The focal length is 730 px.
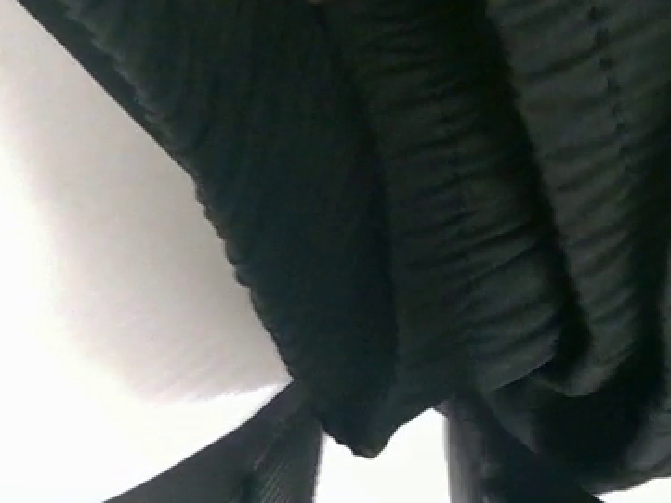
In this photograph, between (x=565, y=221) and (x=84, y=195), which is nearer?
(x=565, y=221)

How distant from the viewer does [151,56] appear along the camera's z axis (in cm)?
8.3

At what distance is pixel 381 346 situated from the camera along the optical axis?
11.7 centimetres

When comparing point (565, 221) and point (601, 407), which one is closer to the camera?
point (565, 221)

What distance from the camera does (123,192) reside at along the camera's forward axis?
0.385 ft

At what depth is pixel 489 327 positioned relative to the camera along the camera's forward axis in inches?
4.20

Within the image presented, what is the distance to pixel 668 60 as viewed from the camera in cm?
8.0

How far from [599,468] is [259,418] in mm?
62

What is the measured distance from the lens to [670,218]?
0.089 meters

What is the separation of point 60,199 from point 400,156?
0.171 feet

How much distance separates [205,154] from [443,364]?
5.0 cm

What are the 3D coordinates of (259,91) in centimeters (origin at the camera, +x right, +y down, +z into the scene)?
(-0.9, -1.9, 9.0)

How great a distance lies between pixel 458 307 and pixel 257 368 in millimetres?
55

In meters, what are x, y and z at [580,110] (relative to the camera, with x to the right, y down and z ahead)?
(0.028, -0.016, 0.081)

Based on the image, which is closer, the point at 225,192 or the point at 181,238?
the point at 225,192

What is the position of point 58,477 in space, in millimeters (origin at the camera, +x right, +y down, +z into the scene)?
(-51, 42, 138)

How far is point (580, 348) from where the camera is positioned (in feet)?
0.349

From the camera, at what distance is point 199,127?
0.290ft

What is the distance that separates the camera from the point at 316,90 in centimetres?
9.3

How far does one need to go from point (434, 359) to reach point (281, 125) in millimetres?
45
